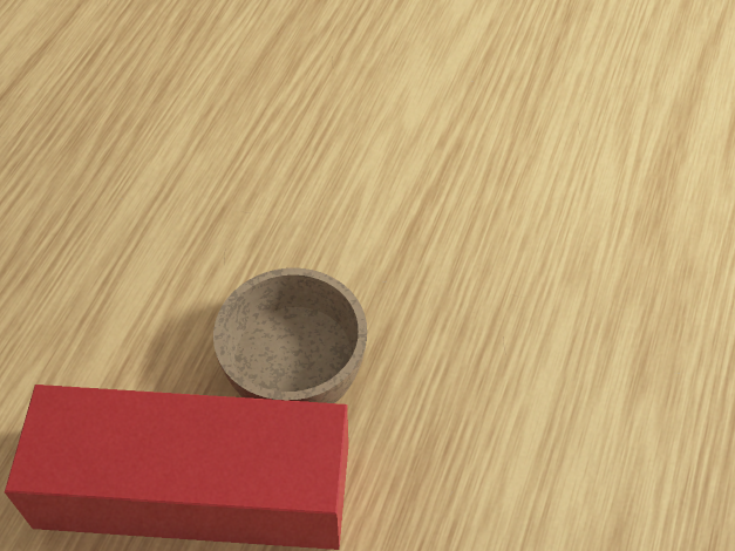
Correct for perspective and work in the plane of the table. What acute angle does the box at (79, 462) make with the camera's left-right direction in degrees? 4
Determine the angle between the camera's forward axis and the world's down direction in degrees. 34
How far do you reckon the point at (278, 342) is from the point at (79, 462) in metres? 0.136
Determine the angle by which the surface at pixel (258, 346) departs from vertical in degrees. 90
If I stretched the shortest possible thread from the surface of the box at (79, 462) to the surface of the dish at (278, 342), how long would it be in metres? 0.010
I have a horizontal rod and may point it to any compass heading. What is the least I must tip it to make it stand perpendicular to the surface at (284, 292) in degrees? 9
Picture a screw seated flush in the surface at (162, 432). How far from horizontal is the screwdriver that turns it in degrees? 90
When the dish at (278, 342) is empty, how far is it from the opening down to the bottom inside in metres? 0.027
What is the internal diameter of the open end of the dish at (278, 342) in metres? 0.073
